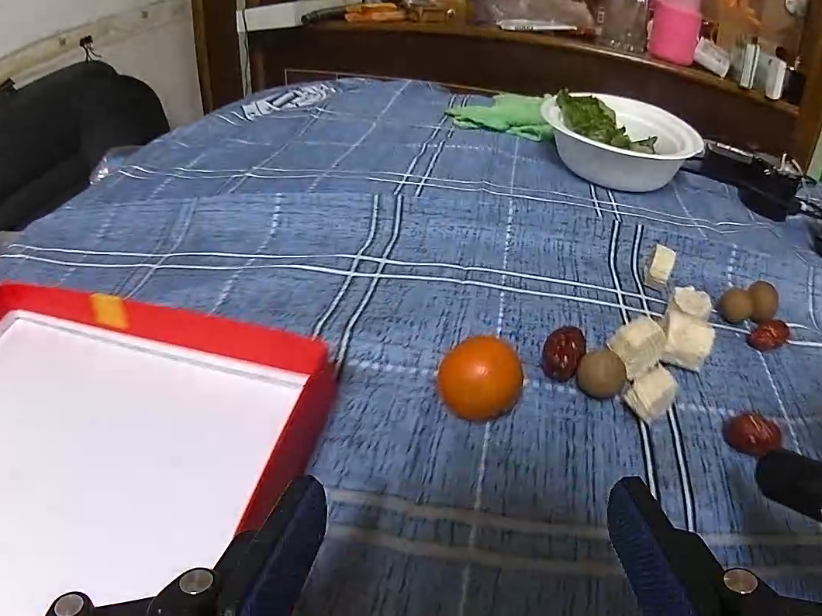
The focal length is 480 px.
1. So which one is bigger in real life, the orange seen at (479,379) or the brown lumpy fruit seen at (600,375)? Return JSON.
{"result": "orange"}
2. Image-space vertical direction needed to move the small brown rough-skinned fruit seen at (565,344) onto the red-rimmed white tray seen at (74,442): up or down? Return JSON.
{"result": "down"}
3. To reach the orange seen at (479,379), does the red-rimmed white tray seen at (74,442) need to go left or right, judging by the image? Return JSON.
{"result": "right"}
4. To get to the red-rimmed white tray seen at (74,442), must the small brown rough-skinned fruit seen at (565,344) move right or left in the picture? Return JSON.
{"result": "left"}
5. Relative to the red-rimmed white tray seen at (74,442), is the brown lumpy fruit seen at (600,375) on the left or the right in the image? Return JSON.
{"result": "right"}
